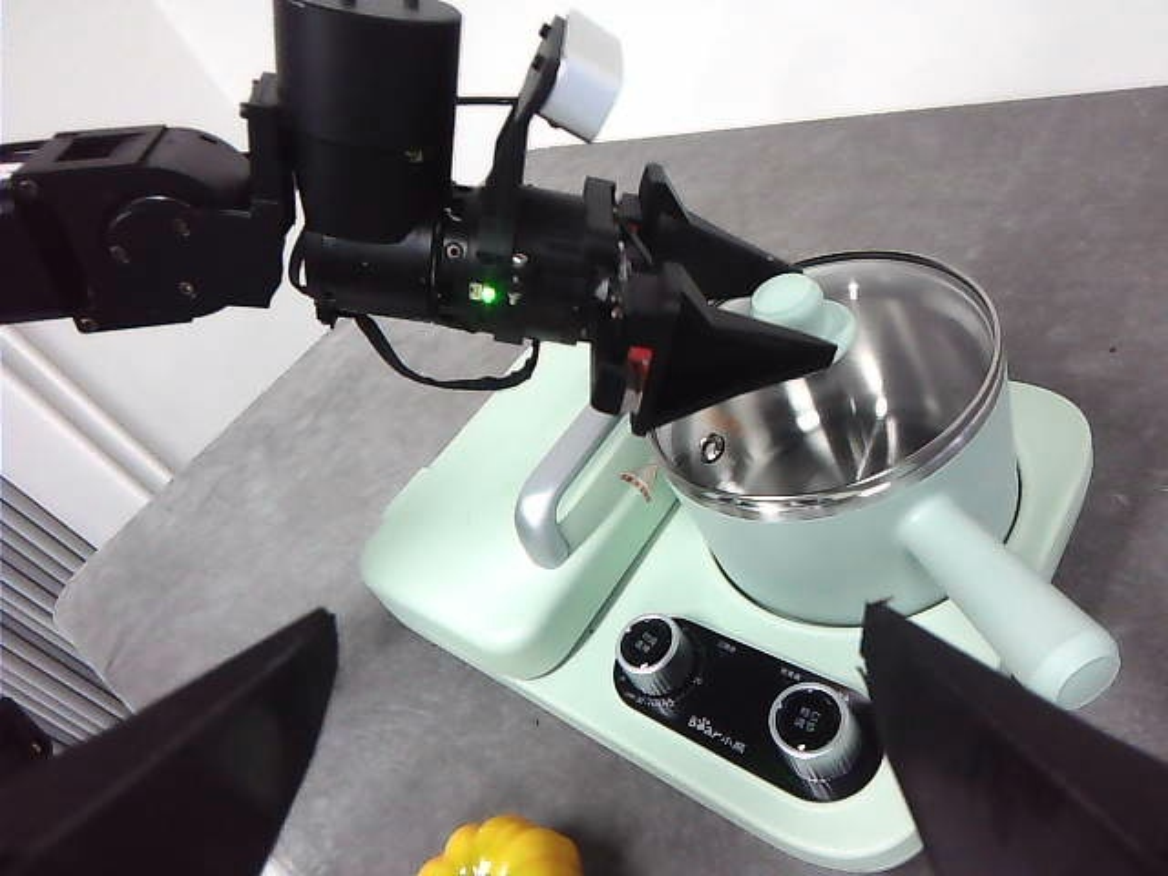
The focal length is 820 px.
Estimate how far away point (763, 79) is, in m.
0.836
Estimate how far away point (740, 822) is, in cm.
34.3
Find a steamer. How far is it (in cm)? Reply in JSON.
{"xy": [858, 513], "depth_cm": 31.5}
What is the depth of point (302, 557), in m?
0.681
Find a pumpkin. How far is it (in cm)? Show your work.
Pixel: (502, 851)
Endpoints: (444, 844), (575, 844)
Apparent size = 575 - 444 = 131 px
Physical size: about 6.3 cm
Depth = focal length * physical size / apparent size = 820 * 6.3 / 131 = 39.4 cm
